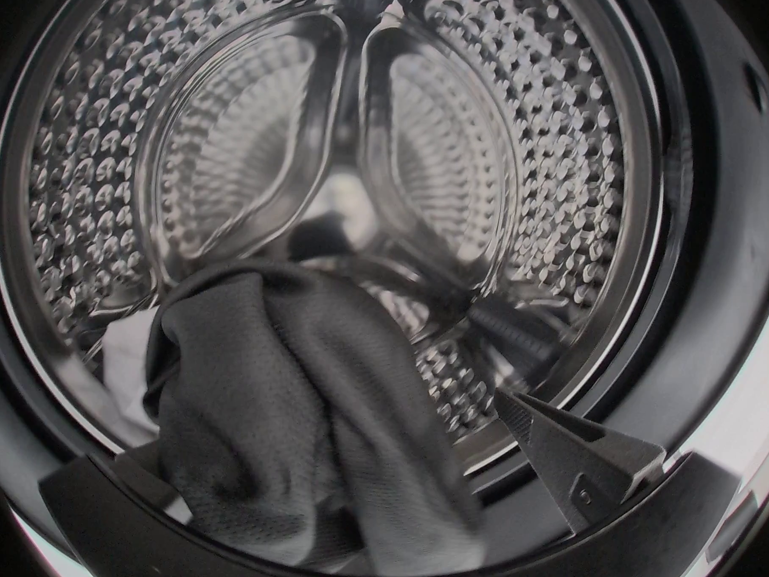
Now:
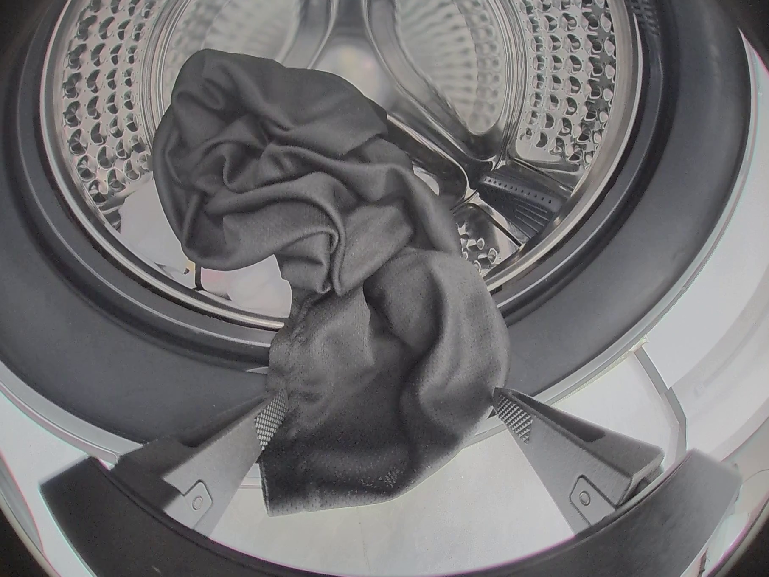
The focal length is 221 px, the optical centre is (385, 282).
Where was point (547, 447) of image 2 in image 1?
on the gripper
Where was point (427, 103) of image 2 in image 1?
[415, 234]
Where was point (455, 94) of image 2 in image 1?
[444, 220]
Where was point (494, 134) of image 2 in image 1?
[483, 259]
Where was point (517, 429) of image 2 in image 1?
on the gripper
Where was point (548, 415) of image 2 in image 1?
on the gripper
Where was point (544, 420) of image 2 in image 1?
on the gripper
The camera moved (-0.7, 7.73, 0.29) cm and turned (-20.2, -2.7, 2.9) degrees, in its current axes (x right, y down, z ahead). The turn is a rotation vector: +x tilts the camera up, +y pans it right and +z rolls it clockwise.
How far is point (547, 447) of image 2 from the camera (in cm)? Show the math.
Match in image 1: it moves with the camera, so can't triangulate
Depth ≈ 5.4 cm
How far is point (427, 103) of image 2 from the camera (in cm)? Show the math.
Match in image 1: (415, 234)
Lens distortion: too large to triangulate
Depth ≈ 22.6 cm
